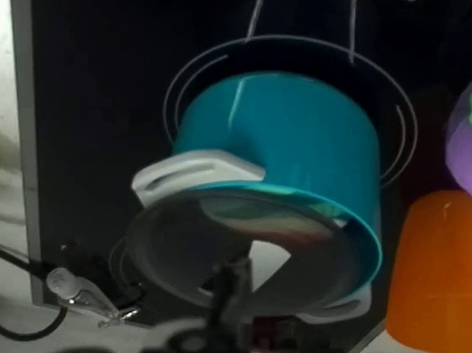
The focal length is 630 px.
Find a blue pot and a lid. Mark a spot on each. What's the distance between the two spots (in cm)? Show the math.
Blue pot: pixel (278, 118), depth ≈ 28.6 cm
Lid: pixel (209, 226), depth ≈ 28.1 cm
Gap across the image ≈ 5.7 cm
Depth gap = 28.6 − 28.1 = 0.5 cm
Total distance = √(gap across the image² + depth gap²) = √(5.7² + 0.5²) = 5.7 cm
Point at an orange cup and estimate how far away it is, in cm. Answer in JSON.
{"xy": [450, 284], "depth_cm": 32.8}
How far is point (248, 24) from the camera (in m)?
0.30
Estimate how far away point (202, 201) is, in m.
0.27
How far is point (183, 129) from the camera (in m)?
0.31
